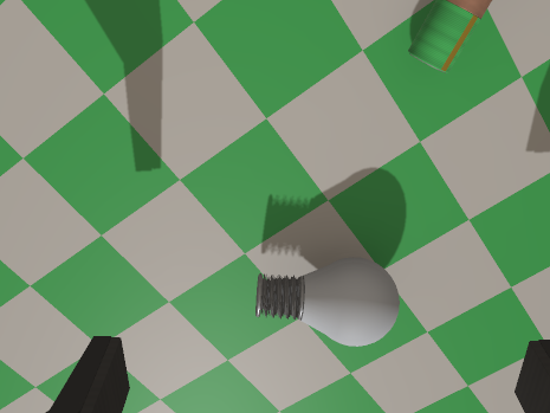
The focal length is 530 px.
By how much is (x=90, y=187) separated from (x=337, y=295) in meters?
0.07

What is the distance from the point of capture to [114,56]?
12.5 centimetres

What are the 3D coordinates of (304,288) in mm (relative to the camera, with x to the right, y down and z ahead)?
(8, 21, 139)

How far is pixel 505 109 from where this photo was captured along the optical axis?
13.3 cm

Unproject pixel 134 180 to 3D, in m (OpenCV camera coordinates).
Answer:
(-0.037, -0.007, 0.140)

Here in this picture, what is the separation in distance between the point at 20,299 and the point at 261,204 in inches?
3.02

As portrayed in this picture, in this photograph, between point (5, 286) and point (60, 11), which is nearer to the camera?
point (60, 11)

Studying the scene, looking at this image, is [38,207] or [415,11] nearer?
[415,11]

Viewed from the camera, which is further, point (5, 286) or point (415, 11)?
point (5, 286)

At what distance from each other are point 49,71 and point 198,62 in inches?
1.39

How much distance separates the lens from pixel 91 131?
13.3cm

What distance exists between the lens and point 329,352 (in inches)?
6.58

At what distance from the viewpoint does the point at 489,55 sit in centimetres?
12.7

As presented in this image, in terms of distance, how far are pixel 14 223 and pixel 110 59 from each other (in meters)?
0.05

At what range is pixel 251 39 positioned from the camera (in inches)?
4.90

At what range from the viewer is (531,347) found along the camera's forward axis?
117 mm

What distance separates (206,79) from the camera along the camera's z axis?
128 mm
